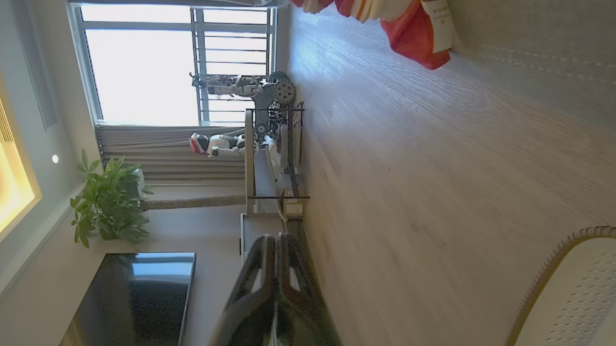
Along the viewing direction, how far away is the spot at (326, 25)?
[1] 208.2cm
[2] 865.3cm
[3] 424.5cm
[1] 208.2cm
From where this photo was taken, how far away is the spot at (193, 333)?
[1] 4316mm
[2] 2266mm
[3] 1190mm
[2] 2266mm
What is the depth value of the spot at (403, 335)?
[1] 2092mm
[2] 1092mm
[2] 1092mm
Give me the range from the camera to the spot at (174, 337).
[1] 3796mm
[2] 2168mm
[2] 2168mm
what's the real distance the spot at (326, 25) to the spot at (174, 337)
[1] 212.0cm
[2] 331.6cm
[1] 212.0cm
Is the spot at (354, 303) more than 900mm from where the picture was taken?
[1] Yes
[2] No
[1] Yes
